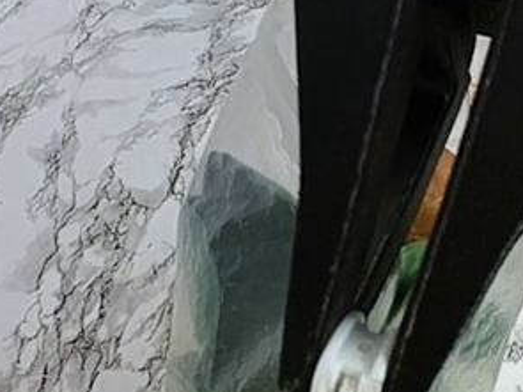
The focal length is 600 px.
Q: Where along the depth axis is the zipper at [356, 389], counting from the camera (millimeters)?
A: 80 mm.
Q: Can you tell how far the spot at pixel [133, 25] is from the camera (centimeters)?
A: Roughly 59 cm.
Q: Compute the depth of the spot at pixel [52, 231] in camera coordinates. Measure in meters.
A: 0.40 m, roughly.
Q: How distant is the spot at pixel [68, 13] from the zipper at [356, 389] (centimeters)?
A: About 59 cm apart.
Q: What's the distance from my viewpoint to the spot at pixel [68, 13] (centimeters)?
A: About 58 cm.
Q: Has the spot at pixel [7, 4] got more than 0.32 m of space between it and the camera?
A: yep
